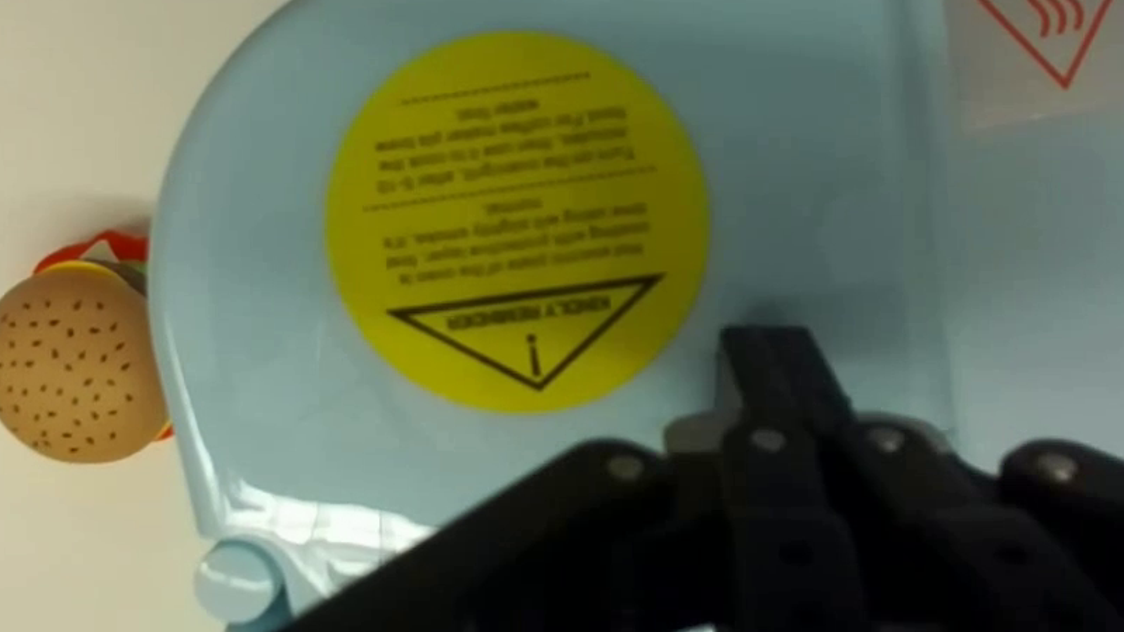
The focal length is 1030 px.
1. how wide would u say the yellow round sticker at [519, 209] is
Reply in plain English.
That'd be about 2.5 inches.
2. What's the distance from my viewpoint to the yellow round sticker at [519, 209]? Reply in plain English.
Approximately 6.8 inches.
